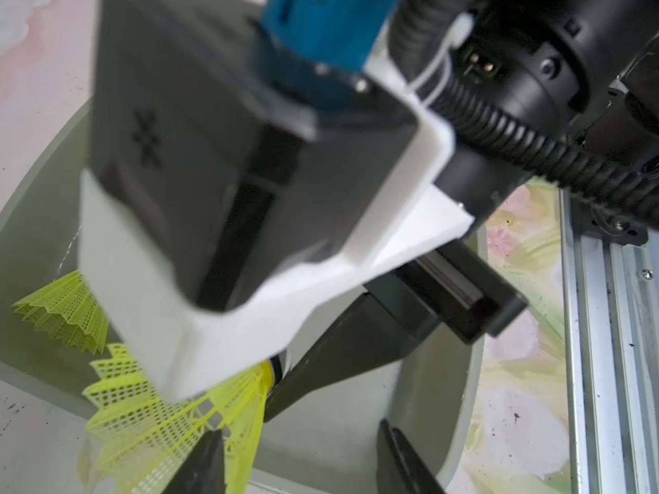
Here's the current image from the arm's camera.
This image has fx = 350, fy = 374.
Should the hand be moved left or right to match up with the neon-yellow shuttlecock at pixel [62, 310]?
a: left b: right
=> a
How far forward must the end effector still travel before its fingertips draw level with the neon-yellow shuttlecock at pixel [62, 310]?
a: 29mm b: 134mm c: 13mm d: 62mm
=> b
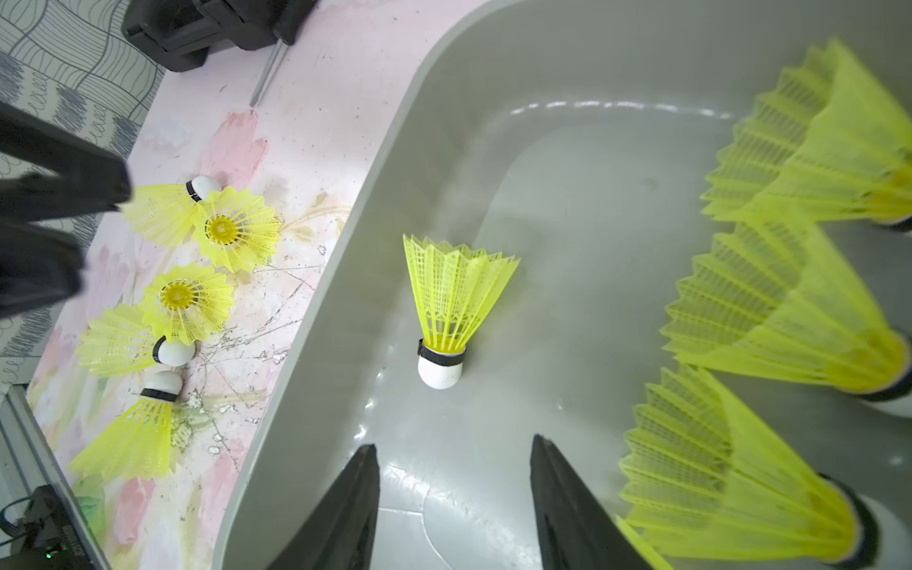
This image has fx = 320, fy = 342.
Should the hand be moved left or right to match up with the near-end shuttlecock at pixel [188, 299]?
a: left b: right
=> a
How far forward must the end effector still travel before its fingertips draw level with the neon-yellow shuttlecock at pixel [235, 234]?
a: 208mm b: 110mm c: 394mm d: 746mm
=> a
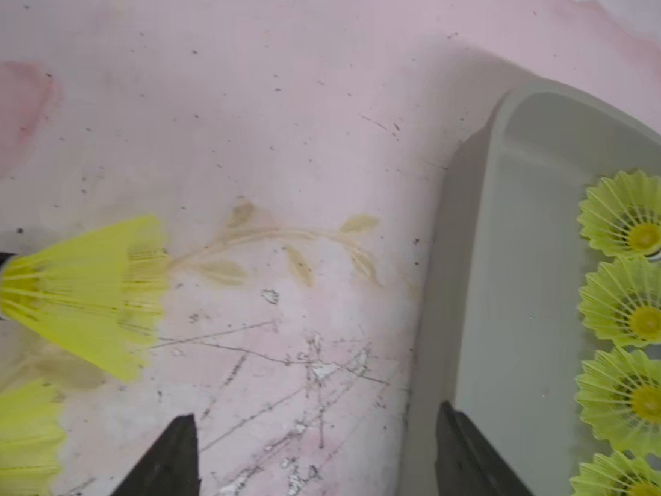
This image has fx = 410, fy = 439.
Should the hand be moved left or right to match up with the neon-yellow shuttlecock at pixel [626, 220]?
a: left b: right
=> b
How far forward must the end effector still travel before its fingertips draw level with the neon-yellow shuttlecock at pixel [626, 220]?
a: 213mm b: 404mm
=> a
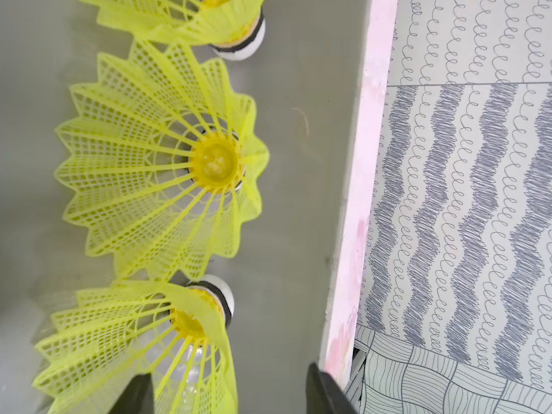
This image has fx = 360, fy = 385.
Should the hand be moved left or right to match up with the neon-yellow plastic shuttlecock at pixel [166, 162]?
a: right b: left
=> b
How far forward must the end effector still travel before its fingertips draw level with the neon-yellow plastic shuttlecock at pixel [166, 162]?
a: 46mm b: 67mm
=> b
